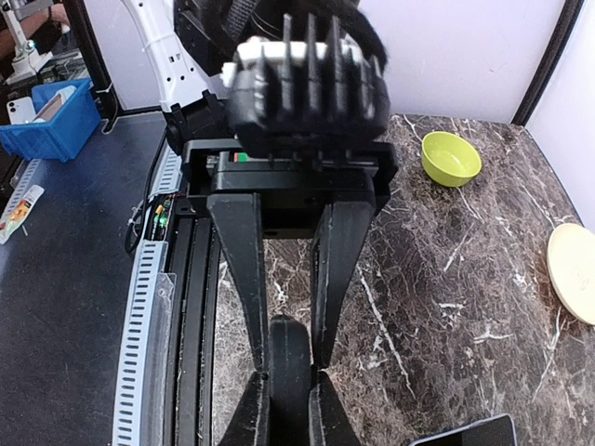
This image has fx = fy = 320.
| pixel (x=218, y=200) depth (from camera) | 12.8 centimeters |
| pixel (x=478, y=238) distance from viewpoint | 45.1 centimeters |
| the green bowl at pixel (x=451, y=158) z-depth | 52.8 centimeters |
| camera distance difference pixel (x=143, y=80) vs pixel (x=164, y=369) | 24.8 centimeters |
| pixel (x=487, y=227) camera range | 46.4 centimeters |
| pixel (x=33, y=282) distance from lens | 40.0 centimeters |
| pixel (x=21, y=192) camera range | 50.8 centimeters |
